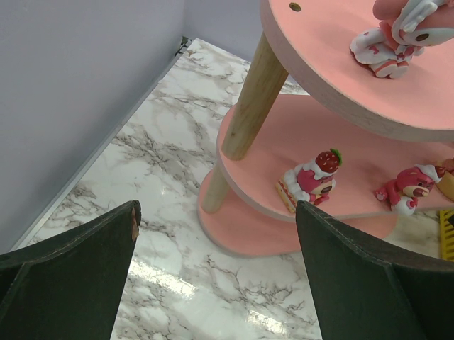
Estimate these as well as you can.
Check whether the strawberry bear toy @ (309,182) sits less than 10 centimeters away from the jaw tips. No.
